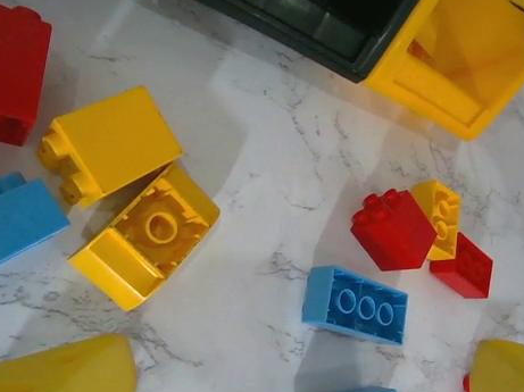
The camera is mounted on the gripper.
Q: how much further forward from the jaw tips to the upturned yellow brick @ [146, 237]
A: 8.4 cm
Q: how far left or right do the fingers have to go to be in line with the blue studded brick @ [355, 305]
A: right: 2.8 cm
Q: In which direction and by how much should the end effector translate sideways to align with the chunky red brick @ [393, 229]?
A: right: 5.2 cm
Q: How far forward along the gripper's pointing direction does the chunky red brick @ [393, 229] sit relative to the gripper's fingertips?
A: 15.9 cm
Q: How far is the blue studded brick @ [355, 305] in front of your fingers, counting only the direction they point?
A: 12.3 cm
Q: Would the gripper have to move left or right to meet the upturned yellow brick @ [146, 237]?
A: left
